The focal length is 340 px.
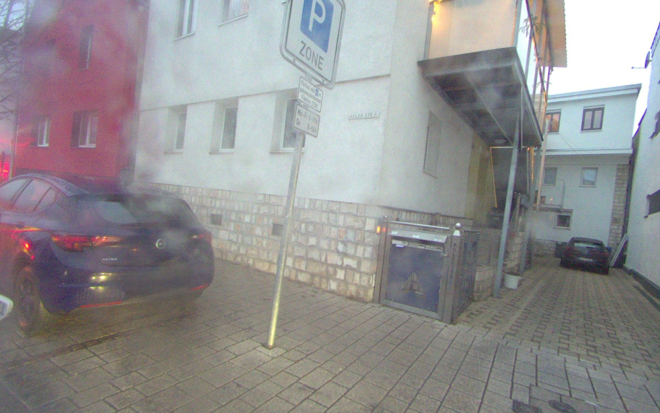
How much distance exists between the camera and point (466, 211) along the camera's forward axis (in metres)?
9.49

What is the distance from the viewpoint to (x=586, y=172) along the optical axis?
20.8m

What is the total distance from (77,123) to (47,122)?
2904 mm

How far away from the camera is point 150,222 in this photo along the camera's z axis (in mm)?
3403

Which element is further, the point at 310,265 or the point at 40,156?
the point at 40,156

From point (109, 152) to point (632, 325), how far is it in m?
13.6

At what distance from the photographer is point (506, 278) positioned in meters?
8.31

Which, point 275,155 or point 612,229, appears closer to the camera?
point 275,155

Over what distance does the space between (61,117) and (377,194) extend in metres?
13.0

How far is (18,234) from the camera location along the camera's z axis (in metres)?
3.27

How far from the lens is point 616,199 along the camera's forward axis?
1963cm

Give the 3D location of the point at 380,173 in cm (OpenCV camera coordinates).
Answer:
(75, -63, 525)

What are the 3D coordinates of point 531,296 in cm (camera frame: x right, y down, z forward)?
(458, 177, 775)

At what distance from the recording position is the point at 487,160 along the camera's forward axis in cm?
1107

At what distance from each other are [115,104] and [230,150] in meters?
5.38

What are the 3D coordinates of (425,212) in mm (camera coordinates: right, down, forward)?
(1893, -54, 6830)

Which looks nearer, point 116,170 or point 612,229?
point 116,170

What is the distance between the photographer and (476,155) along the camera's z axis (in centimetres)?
981

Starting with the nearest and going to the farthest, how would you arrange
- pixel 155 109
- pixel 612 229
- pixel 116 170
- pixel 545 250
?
1. pixel 155 109
2. pixel 116 170
3. pixel 612 229
4. pixel 545 250

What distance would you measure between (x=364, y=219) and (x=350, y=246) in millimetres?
479

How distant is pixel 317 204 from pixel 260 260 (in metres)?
1.71

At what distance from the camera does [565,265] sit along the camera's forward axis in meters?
15.9

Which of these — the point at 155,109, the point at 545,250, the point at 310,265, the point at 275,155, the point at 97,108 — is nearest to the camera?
the point at 310,265
